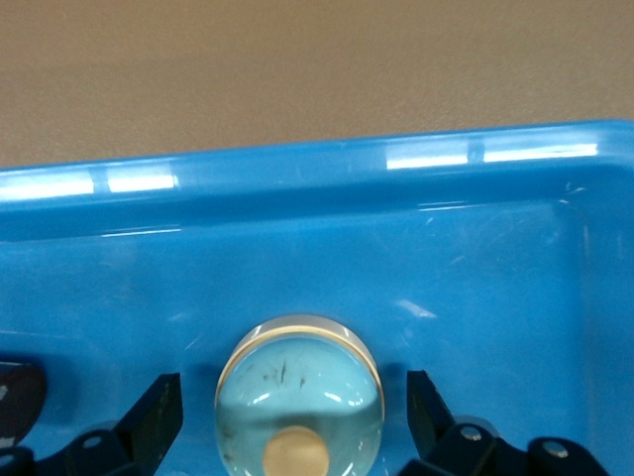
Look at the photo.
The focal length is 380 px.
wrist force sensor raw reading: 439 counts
1. From this vantage point, how far off is the point at 418,365 (centimetres)? A rough figure will do. Answer in JSON.
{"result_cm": 16}
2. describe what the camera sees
A round pale-blue domed object with a metallic rim and a tan centre sits in a glossy blue tray between two black gripper fingers, with part of a dark object at the left edge and a plain brown surface beyond the tray.
3. What's the range from the camera to the point at 409,42 (centimetres)? A rough figure will do. Answer in JSON.
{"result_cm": 15}
4. I need to know if the round pale-blue domed bell near 301,399 is closer than 20 cm to the camera. Answer in JSON.
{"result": true}
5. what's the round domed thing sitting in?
a shiny blue plastic-looking tray
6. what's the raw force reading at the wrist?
439 counts
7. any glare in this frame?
yes, bright light reflections on the tray rim and dome
